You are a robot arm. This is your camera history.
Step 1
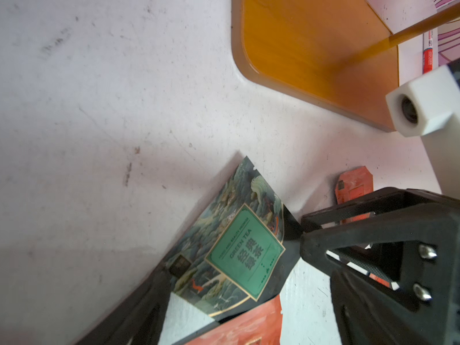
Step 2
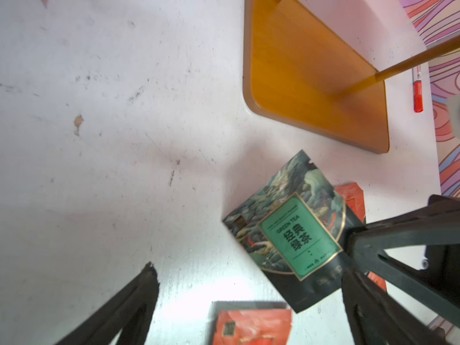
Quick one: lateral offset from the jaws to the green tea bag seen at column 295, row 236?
right 3.3 cm
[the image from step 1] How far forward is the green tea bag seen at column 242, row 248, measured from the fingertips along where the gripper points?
roughly 2.3 cm
